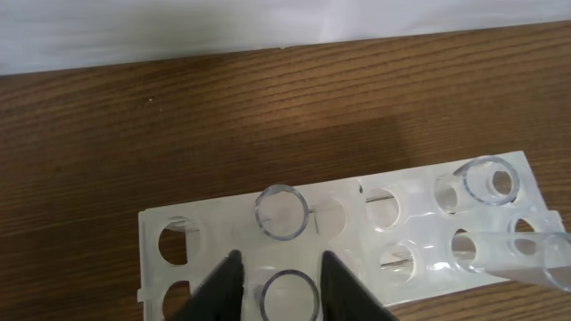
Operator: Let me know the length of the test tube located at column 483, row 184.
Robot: About 3.9 cm
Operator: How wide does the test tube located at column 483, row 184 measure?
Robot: About 2.2 cm
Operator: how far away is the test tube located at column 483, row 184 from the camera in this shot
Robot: About 13.5 cm
